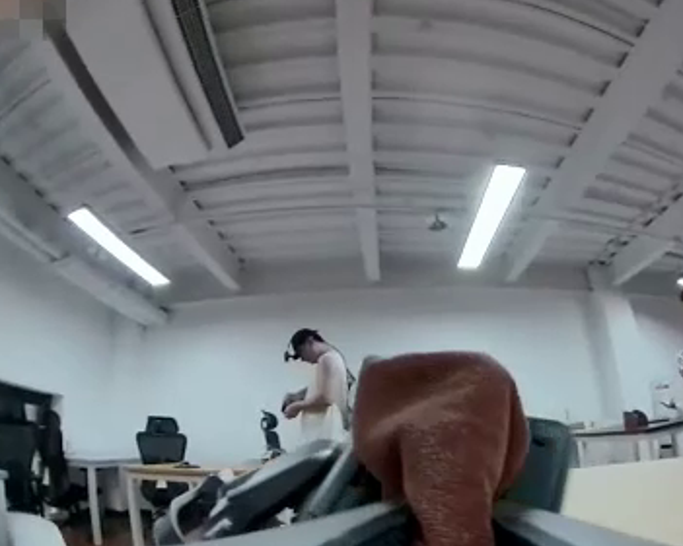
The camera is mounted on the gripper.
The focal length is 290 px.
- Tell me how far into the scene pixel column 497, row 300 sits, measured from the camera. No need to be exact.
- 3.4 meters.
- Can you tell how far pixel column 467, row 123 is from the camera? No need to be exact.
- 2.1 meters.
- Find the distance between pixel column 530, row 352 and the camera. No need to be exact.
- 3.0 meters.
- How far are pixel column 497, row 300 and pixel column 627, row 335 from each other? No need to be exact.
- 2.0 meters.
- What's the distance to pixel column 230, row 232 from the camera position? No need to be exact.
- 3.6 meters.
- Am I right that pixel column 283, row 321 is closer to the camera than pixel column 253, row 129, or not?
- Nope.
